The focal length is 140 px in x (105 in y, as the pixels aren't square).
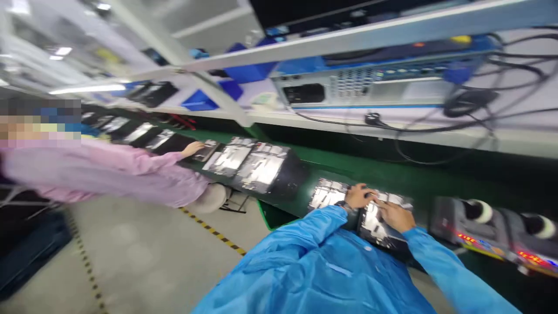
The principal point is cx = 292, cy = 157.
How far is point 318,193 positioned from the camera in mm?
702

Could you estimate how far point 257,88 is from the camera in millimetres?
651

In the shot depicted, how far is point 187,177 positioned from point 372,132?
1240mm

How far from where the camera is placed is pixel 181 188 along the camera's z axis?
1015mm

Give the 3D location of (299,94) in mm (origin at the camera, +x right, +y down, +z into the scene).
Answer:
(24, -271, 440)

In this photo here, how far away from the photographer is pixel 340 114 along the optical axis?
38.2cm

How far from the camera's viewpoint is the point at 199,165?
1119 mm

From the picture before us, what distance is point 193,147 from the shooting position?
34.85 inches

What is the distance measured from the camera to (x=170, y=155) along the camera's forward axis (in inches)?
32.56

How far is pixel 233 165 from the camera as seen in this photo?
0.55 meters

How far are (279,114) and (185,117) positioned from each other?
881 mm

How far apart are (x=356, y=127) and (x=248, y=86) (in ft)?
1.95

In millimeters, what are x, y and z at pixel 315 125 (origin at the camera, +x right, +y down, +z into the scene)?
(74, -136, 432)

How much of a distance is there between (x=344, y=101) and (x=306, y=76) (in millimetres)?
137

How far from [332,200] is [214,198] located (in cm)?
107.1

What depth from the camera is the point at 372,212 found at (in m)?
0.53

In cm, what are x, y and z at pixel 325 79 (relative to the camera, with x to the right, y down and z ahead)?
(8.7, -27.0, 35.4)
